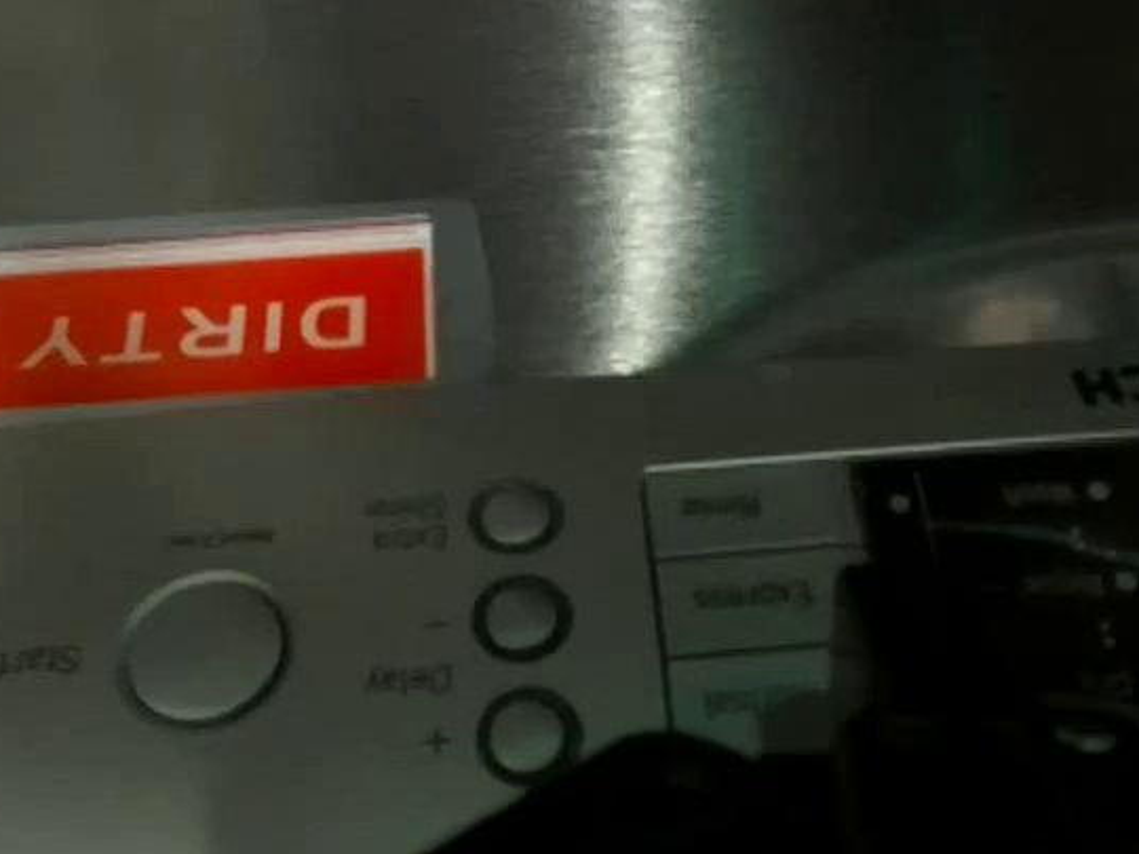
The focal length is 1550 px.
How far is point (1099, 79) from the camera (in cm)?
30.8
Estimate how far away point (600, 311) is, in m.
0.255
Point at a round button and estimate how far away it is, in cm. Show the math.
Position in the image: (201, 635)
Opposite edges: (125, 649), (285, 649)
Size in pixels = 285 - 125 = 160 px
Physical size ≈ 2.1 cm
Depth = focal length * physical size / size in pixels = 1550 * 2.1 / 160 = 20.3 cm
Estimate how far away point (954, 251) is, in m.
0.269
